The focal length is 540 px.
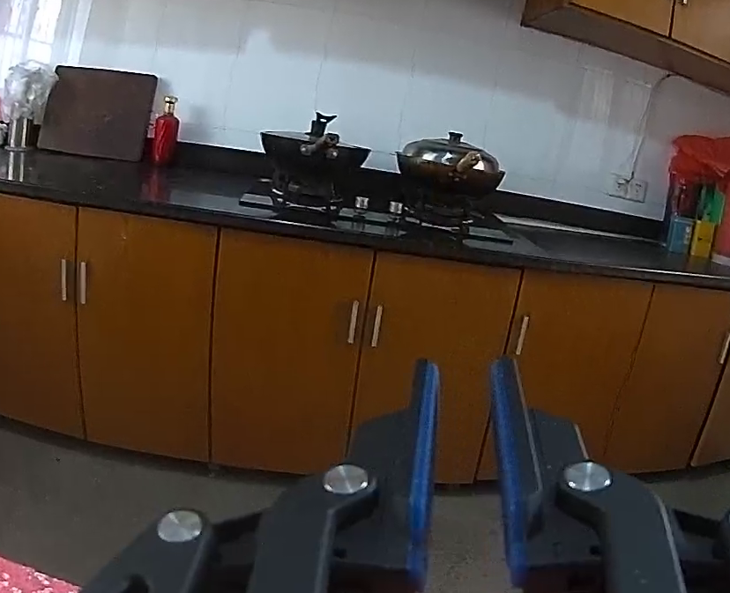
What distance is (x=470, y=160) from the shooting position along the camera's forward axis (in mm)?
1416

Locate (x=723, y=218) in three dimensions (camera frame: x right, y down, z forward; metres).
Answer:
(1.250, -0.258, 1.590)

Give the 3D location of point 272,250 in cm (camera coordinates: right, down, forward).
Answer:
(-21.8, -10.4, 125.9)

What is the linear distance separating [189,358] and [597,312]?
1.081 metres

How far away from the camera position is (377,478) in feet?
0.266

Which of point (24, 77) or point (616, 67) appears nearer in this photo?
point (24, 77)

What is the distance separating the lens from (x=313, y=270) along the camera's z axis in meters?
1.280

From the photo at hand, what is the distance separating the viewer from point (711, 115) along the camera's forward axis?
178.6 centimetres

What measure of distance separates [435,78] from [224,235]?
0.931 meters

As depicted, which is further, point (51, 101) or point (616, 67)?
point (616, 67)

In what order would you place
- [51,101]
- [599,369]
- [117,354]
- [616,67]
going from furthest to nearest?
[616,67] → [51,101] → [599,369] → [117,354]

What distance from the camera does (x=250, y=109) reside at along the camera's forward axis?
168.8cm

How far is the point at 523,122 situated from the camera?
1.760 m

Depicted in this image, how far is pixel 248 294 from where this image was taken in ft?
4.218

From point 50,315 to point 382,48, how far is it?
1304 millimetres

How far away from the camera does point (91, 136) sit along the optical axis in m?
1.593

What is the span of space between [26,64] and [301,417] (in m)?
1.489

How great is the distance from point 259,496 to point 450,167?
41.10 inches

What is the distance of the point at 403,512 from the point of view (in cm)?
7.6

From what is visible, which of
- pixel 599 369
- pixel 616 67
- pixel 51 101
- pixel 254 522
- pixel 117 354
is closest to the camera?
pixel 254 522

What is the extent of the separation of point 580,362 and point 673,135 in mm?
1081

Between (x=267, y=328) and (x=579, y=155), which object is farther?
(x=579, y=155)

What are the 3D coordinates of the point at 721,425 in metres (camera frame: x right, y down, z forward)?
(1.207, 0.484, 1.550)
